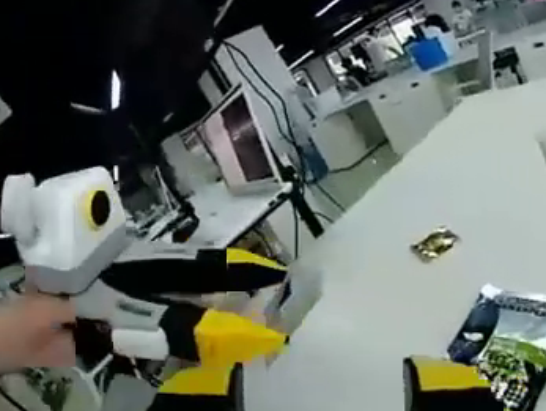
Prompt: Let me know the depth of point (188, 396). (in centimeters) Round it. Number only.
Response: 8

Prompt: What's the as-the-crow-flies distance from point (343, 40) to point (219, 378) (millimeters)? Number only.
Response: 5473

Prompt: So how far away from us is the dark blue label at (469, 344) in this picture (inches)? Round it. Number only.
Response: 10

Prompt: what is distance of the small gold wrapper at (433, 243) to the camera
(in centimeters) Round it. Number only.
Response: 45

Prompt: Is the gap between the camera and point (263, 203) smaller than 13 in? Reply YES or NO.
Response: NO

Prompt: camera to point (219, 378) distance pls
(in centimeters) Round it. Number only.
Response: 9

